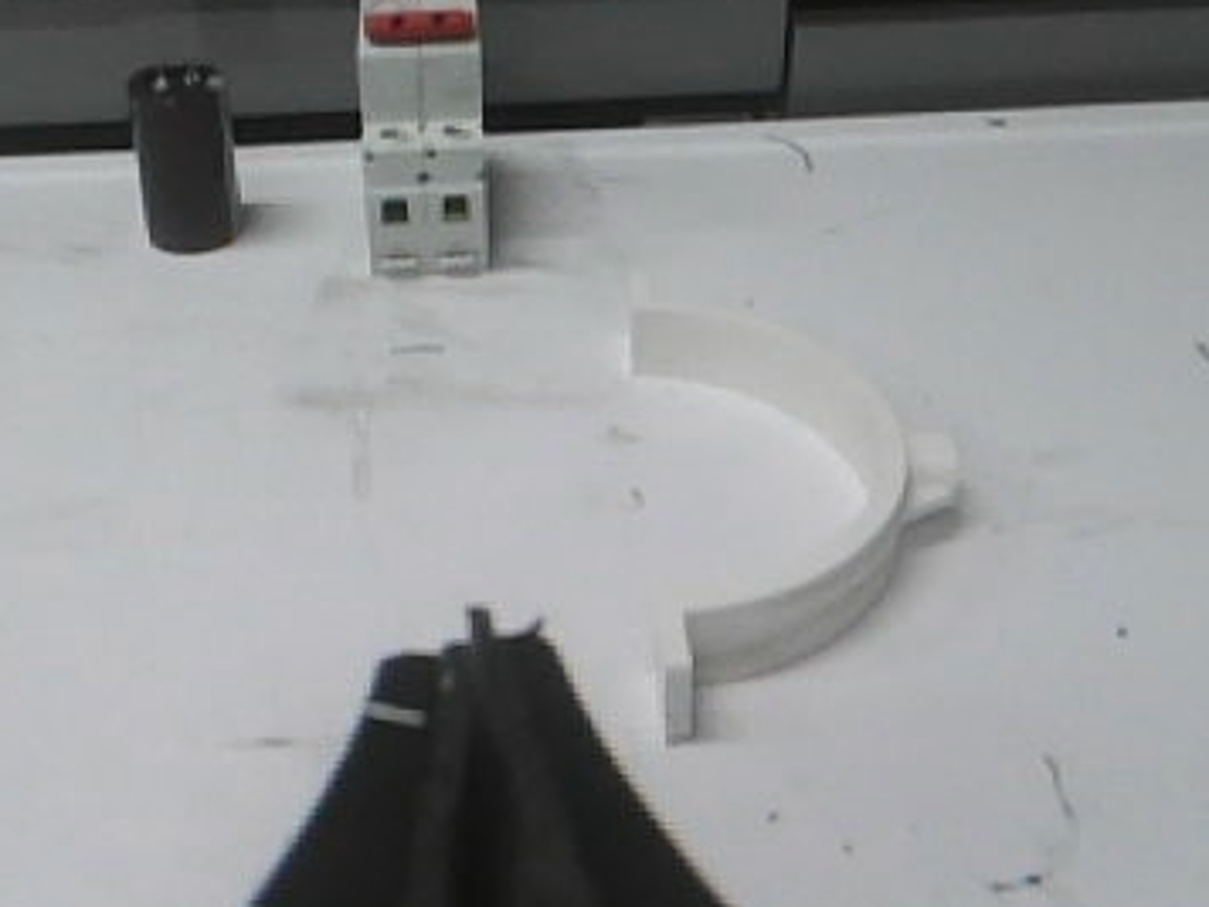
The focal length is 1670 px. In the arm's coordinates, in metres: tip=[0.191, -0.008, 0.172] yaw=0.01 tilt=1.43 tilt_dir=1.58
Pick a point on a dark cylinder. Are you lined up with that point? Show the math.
Dark cylinder: pixel (178, 100)
Going straight down, the gripper lands: below the picture
Gap right in the picture ≈ -0.086 m
Gap up in the picture ≈ 0.370 m
Picture right, in the arm's axes = (cos(yaw), sin(yaw)) = (cos(0.01), sin(0.01)) = (1.000, 0.010)
Picture up, in the arm's axes = (-sin(yaw), cos(yaw)) = (-0.010, 1.000)
Move = gap right * picture right + gap up * picture up = -0.086 * (1.000, 0.010) + 0.370 * (-0.010, 1.000) = (-0.090, 0.369) m
New position = tip + move = (0.191, -0.008) + (-0.090, 0.369) = (0.101, 0.361) m
Length of the move = sqrt((-0.090)^2 + 0.369^2) = 0.380 m
Lined up (within 0.02 m)? 0.380 >= 0.02, so no
